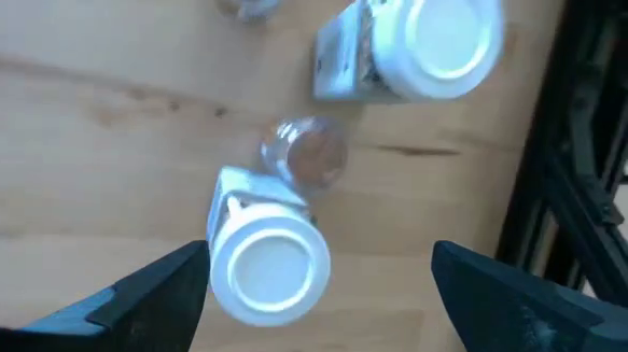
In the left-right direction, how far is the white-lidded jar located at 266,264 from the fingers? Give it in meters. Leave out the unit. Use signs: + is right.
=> -0.019
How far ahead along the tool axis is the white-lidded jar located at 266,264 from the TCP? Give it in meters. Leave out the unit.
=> 0.014
